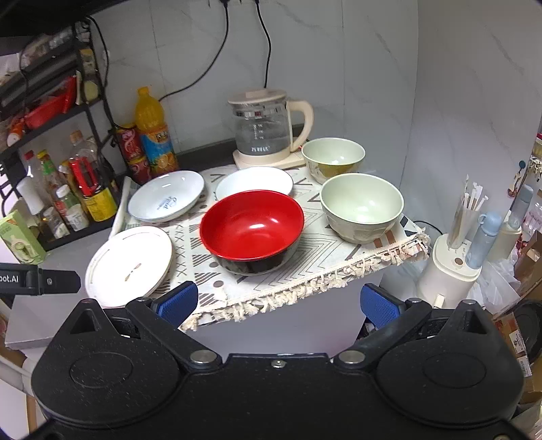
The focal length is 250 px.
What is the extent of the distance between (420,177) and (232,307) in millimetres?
1076

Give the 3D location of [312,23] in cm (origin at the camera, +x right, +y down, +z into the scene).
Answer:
(10.8, -63.1, 60.7)

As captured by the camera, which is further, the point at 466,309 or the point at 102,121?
the point at 102,121

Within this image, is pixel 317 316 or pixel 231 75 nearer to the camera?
pixel 317 316

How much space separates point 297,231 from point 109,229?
500 mm

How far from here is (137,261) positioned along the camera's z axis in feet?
1.46

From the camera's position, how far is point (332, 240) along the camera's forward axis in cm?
46.1

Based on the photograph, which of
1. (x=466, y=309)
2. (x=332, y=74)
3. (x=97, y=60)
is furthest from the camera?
(x=332, y=74)

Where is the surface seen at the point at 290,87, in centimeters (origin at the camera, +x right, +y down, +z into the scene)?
(3.8, -43.9, 73.1)

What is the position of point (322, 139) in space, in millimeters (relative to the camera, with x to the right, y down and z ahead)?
(116, -221, 633)

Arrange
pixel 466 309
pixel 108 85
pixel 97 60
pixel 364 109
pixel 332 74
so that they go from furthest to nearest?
1. pixel 364 109
2. pixel 332 74
3. pixel 108 85
4. pixel 97 60
5. pixel 466 309

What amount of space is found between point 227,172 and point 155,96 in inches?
12.60

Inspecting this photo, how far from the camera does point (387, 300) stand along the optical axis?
10.2 cm

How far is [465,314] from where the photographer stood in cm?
7.0

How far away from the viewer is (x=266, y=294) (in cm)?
39.9

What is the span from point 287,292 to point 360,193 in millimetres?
249

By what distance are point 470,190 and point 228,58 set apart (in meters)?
0.84

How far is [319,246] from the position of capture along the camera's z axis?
45.3cm

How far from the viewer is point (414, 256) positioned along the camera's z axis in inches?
18.07

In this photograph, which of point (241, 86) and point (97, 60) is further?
point (241, 86)

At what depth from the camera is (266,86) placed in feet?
2.30

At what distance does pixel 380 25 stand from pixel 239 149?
0.72 meters

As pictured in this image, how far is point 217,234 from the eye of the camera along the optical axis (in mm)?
430
